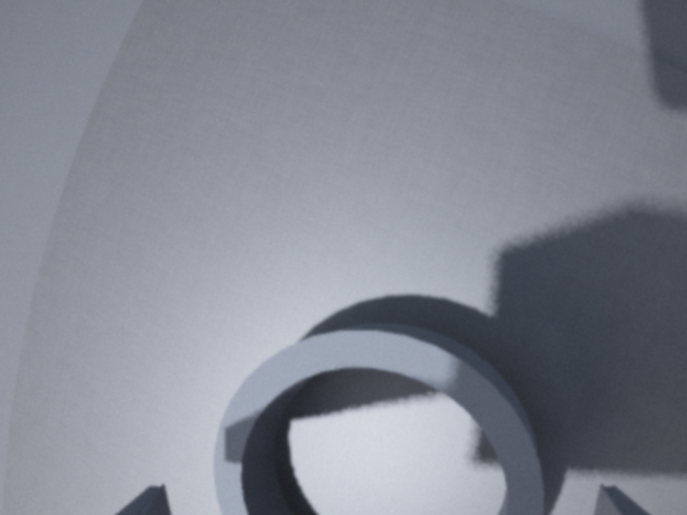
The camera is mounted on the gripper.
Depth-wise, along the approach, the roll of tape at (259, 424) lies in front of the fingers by 1.1 inches.
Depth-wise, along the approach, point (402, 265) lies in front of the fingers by 1.9 inches.
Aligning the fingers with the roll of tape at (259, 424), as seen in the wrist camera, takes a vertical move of 0.4 inches up.
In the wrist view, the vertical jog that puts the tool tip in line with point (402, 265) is 2.1 inches up.
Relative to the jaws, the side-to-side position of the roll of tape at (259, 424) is 1.4 inches left.
